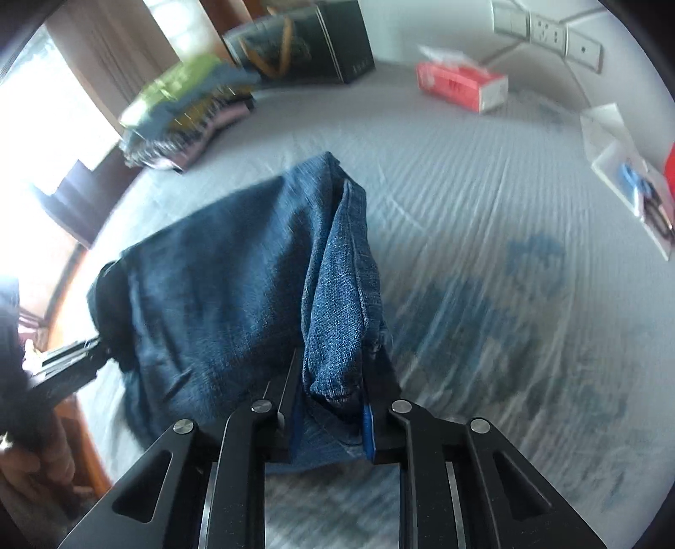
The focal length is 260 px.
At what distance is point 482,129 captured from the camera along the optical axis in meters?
0.238

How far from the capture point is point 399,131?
0.267 metres

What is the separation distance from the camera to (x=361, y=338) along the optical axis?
0.093 metres

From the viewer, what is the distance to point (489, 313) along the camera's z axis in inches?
6.10

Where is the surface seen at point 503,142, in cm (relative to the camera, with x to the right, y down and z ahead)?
(20.1, -16.9, 22.1)

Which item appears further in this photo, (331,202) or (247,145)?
(247,145)

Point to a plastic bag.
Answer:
(633, 186)

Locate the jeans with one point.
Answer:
(228, 287)

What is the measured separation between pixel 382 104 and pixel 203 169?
11.92 inches

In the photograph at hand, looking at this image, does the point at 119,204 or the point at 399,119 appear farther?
the point at 119,204

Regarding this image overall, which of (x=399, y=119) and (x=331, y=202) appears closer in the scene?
(x=331, y=202)

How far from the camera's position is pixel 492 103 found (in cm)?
25.0

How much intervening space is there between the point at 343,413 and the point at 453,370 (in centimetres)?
9.1

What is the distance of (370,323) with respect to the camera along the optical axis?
0.316 ft

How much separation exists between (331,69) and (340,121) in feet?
0.535

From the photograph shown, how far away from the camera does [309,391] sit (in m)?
0.096

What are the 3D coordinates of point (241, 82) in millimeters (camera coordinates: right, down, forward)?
(-174, -390, 361)

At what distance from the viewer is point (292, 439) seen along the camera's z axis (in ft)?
0.233

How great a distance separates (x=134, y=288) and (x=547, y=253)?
0.358m
